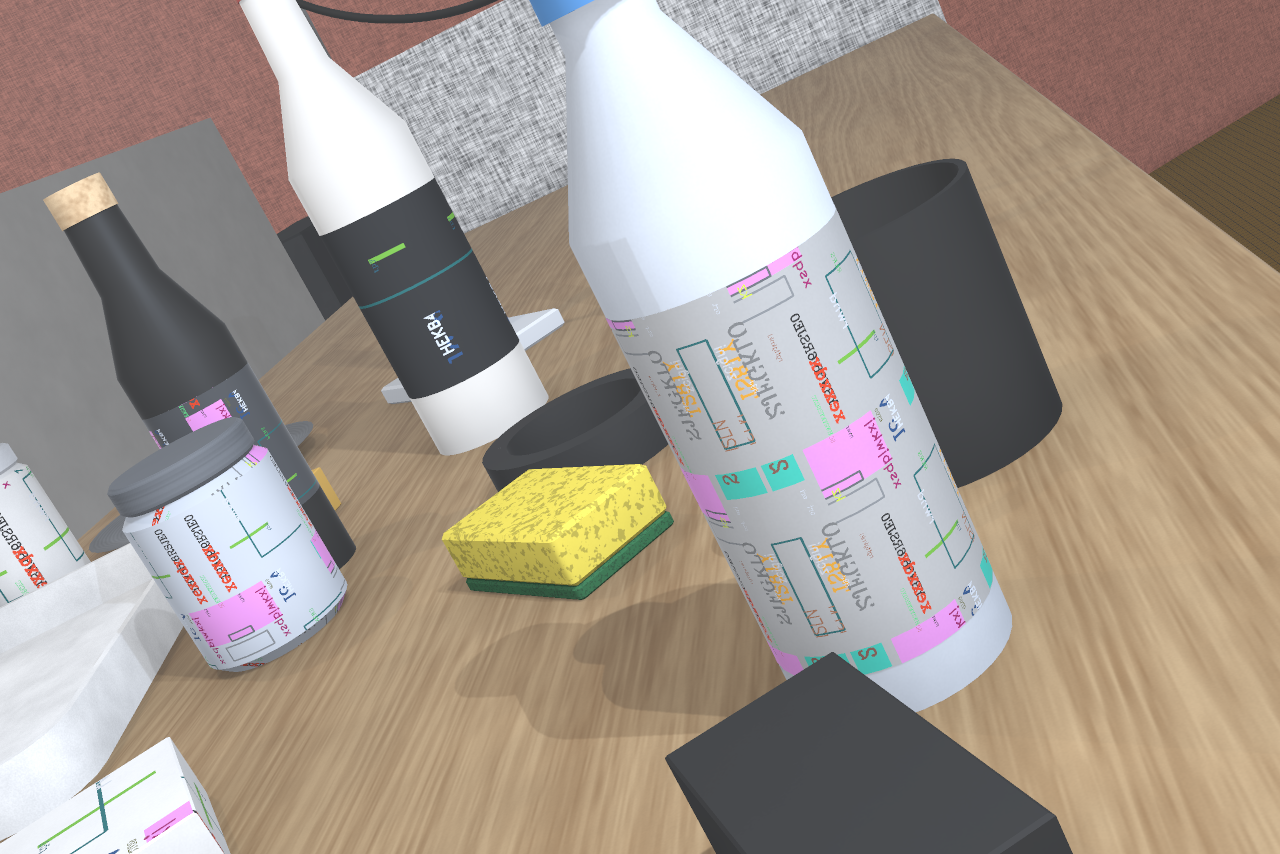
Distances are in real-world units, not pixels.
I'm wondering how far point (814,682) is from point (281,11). About 58.1cm.
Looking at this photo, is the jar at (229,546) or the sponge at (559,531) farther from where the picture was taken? That's the jar.
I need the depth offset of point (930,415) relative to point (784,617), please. Point (930,415) is 9.9cm farther back.
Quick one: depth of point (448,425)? Its depth is about 81.3cm.
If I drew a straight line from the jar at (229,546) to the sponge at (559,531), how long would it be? Looks like 17.7cm.
